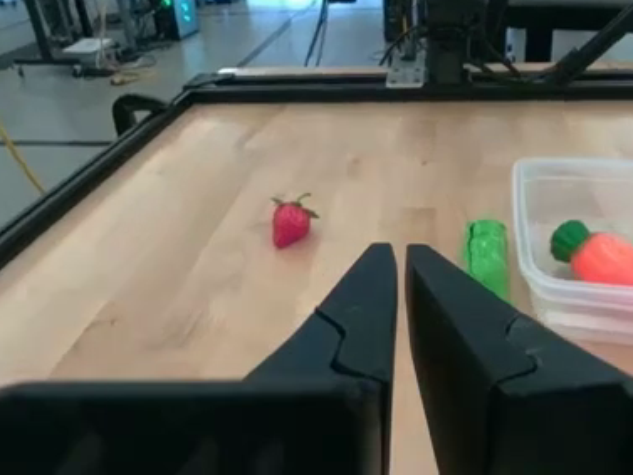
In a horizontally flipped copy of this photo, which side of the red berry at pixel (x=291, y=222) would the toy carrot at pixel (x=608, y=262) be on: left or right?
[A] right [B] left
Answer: B
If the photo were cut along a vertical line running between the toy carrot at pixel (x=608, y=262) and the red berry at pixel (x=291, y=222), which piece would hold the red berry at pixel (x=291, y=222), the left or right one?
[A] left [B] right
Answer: A
